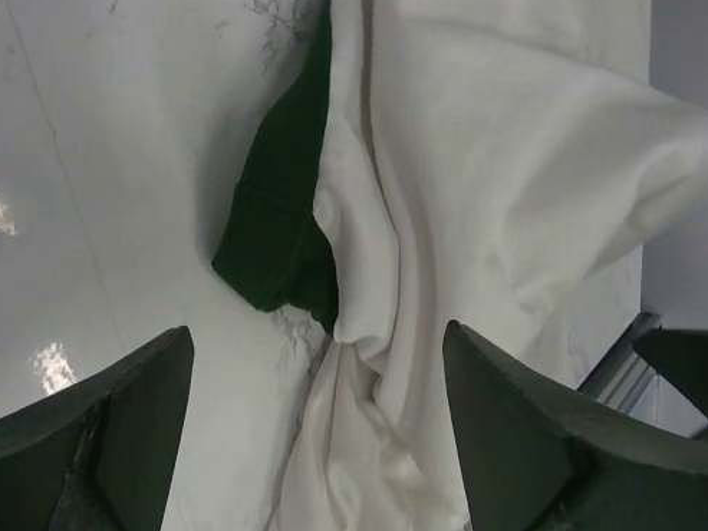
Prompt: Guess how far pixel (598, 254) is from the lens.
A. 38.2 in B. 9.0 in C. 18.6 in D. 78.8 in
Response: B. 9.0 in

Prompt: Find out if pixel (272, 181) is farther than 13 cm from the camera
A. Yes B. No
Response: A. Yes

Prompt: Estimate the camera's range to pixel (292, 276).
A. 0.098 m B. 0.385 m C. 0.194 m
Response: C. 0.194 m

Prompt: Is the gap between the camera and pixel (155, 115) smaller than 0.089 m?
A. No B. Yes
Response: A. No

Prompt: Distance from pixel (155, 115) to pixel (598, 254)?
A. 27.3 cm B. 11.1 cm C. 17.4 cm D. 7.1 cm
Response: C. 17.4 cm

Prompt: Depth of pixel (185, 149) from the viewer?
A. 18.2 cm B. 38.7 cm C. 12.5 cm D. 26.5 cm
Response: A. 18.2 cm

